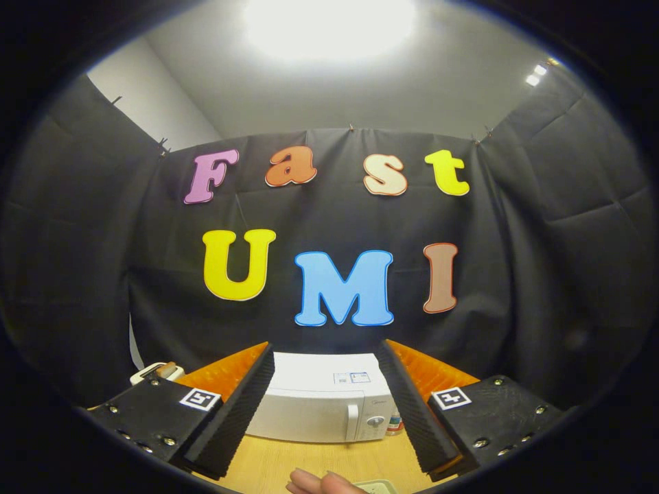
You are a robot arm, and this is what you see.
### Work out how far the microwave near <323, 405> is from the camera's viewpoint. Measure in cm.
34.7 cm

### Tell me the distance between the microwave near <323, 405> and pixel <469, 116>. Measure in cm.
266.7 cm

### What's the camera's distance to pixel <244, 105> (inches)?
67.8 in

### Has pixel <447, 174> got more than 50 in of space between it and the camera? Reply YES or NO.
NO

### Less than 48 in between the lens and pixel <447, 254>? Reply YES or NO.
YES

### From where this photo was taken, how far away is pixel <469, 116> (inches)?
61.4 in

